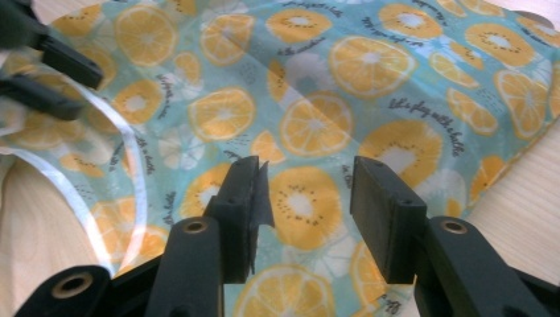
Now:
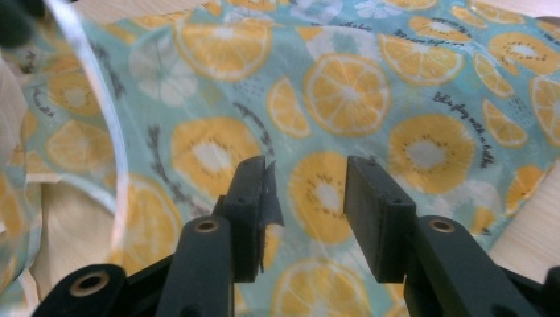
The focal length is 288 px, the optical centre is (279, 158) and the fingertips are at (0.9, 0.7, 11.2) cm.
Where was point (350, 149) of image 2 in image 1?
[322, 162]
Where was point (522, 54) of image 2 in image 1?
[496, 44]
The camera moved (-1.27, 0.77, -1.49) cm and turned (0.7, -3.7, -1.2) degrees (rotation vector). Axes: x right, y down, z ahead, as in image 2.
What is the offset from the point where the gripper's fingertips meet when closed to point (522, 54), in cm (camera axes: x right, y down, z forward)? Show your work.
In image 1: (496, 44)
Lens distortion: small
With the camera's turn undone = (496, 44) rotated by (-0.7, 3.7, 1.2) degrees = (528, 47)
Disparity in y = 47 - 54 = -7 px, too small to triangulate
Estimated depth ~ 21.1 cm
Right of the camera ~ 18.0 cm
Down from the camera ~ -7.7 cm
From the fingertips = (right, down, depth) - fingertips = (18.0, -7.7, 21.1) - (0.9, 0.7, 11.2) = (17.1, -8.4, 9.9) cm
Between the fingers? no
